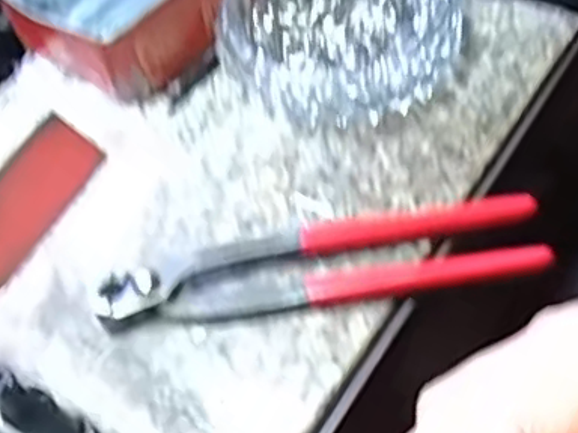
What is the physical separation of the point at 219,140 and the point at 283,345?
12.6 centimetres

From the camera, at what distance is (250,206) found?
1.331 feet

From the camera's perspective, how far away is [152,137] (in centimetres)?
44.2

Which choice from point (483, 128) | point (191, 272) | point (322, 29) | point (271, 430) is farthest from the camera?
point (322, 29)

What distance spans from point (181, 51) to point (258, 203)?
0.109 meters

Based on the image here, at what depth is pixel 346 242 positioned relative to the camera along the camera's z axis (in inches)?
14.88

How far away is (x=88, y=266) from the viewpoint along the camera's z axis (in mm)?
397

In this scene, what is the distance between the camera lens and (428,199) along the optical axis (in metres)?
0.391

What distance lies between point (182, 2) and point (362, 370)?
8.81 inches

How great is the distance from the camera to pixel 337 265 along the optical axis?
1.238 ft

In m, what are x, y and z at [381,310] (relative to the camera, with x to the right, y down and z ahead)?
(0.040, 0.041, 0.362)

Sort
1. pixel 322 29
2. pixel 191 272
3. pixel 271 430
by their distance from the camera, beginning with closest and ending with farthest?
1. pixel 271 430
2. pixel 191 272
3. pixel 322 29

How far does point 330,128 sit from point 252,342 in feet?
0.398

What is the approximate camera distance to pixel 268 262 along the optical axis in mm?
381

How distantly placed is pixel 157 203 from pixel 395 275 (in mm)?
125

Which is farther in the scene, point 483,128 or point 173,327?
point 483,128

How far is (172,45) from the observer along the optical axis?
1.497 feet

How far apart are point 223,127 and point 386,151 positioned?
0.283 ft

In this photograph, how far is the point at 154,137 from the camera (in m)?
0.442

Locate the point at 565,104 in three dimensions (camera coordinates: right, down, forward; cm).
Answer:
(49.2, -20.0, 146.8)

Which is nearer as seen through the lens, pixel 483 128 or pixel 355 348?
pixel 355 348

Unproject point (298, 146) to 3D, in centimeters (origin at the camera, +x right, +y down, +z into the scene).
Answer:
(0.5, -3.5, 42.1)

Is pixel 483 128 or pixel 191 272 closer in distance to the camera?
pixel 191 272
